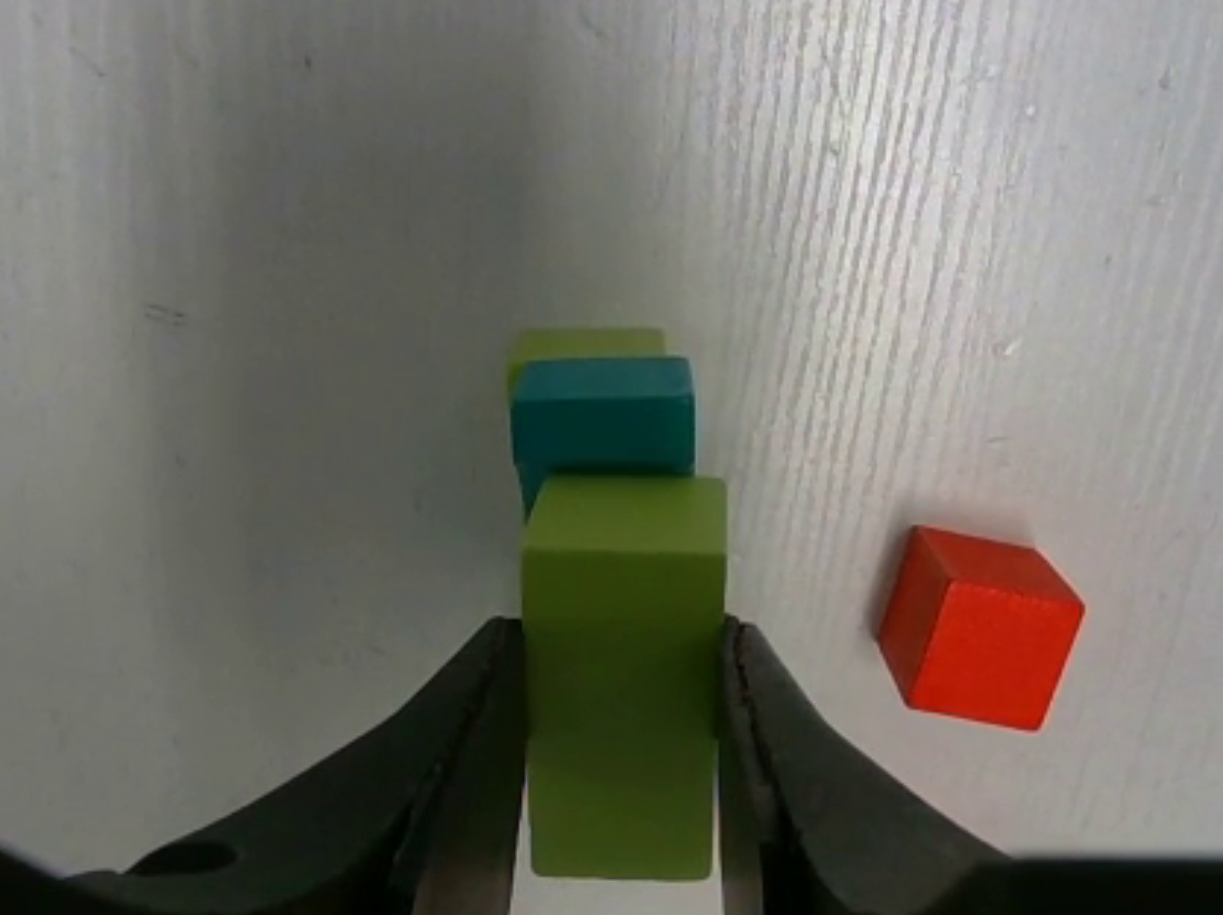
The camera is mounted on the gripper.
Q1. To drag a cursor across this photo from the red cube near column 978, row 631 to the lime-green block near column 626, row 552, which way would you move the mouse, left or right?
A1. left

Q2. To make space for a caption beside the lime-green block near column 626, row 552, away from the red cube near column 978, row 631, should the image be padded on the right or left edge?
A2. left

